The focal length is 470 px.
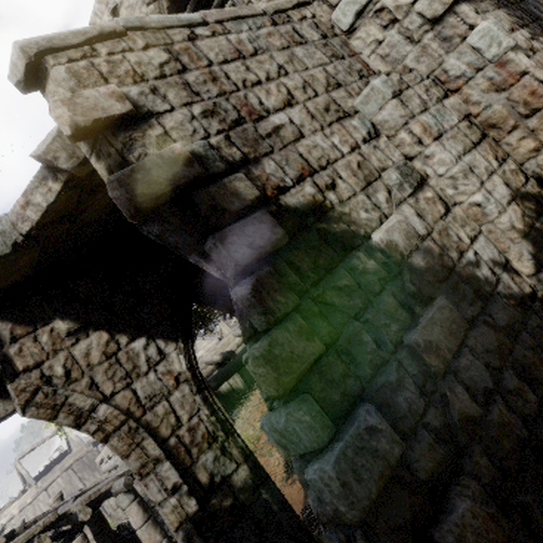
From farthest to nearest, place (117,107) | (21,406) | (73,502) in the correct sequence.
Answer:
(73,502) → (21,406) → (117,107)

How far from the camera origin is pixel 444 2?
6.05 m

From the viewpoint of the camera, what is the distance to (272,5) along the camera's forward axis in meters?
6.37

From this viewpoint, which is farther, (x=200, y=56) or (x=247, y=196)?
(x=200, y=56)

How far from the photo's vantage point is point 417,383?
4222 mm

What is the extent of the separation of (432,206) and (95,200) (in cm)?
381

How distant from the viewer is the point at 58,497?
16.3m

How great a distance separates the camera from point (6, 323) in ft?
18.4

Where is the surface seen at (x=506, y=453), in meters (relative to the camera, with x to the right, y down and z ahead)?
(1.77, 1.37, 4.26)

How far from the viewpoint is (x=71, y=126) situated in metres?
3.47

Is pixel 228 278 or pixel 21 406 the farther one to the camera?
pixel 21 406

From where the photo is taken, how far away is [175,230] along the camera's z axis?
149 inches

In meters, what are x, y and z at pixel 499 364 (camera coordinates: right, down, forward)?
(1.98, 0.79, 4.79)

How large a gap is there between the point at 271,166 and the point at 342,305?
1.49 meters

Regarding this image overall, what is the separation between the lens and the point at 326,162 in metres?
5.13

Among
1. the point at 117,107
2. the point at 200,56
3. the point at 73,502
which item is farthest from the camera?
the point at 73,502

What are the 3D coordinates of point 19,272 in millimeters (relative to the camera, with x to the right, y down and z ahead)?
(-2928, 28, 5161)

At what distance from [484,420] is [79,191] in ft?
13.7

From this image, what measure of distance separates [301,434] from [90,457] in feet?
137

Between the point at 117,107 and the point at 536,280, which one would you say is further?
the point at 536,280

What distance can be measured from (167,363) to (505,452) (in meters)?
3.96

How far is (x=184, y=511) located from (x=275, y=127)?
4506 millimetres

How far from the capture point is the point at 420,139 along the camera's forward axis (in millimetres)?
5816
